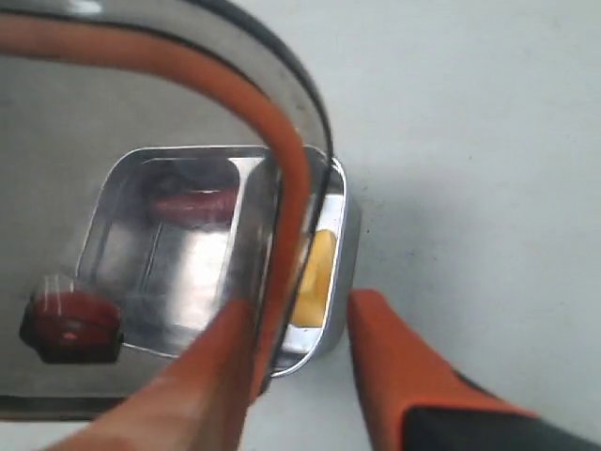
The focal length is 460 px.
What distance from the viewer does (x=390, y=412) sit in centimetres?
7.0

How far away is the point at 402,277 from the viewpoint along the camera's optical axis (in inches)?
12.51

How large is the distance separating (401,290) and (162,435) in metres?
0.269

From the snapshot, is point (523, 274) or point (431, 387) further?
point (523, 274)

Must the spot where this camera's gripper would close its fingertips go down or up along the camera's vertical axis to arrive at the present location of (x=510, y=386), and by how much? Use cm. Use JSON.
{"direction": "down", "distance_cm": 7.1}

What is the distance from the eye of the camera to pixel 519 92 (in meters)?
0.322

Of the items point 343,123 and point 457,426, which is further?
point 343,123

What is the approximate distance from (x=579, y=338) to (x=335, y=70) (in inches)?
10.45

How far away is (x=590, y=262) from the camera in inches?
10.74

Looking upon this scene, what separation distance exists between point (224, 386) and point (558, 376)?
0.821 ft

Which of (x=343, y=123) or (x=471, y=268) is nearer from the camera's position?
(x=471, y=268)

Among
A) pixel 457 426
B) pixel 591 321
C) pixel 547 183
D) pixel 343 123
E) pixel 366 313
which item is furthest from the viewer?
pixel 343 123

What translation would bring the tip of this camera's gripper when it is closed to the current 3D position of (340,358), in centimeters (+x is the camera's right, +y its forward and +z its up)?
(2.7, 20.0, -7.1)

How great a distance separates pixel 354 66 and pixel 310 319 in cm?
21.2

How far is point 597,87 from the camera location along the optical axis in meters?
0.300

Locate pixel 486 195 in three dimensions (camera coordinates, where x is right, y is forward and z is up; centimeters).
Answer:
(12.5, 31.0, 0.7)

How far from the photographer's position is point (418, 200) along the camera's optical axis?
330 mm

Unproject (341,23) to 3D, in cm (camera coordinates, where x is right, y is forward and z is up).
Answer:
(3.7, 41.1, 16.1)

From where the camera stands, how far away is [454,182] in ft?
1.058

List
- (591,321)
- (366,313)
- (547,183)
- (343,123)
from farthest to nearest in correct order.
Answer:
1. (343,123)
2. (547,183)
3. (591,321)
4. (366,313)

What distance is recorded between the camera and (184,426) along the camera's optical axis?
0.065 m

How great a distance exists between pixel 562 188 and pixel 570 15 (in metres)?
0.126

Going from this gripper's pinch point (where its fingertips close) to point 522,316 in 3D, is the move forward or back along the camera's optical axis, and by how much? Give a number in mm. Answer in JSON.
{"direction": "forward", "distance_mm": 160}

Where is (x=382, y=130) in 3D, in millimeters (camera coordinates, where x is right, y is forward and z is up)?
(65, 360, 59)

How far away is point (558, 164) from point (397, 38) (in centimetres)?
16.2

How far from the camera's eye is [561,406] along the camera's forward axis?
258 mm

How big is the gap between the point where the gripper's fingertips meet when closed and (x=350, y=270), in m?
0.210
